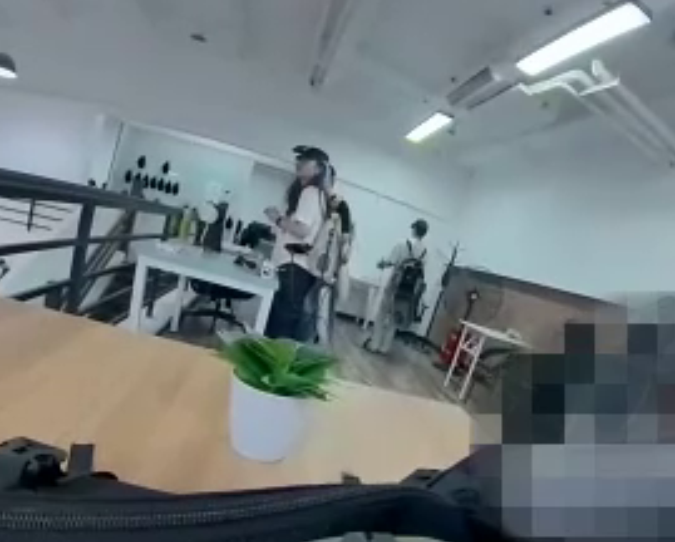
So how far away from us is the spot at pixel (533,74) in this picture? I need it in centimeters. 265.8 cm
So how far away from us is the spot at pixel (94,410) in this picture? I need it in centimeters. 40.6 cm
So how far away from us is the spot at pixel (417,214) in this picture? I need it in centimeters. 569.8 cm
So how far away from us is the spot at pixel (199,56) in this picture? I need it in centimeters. 508.8 cm
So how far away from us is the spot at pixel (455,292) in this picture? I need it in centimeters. 516.7 cm
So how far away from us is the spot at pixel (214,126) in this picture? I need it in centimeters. 539.1 cm
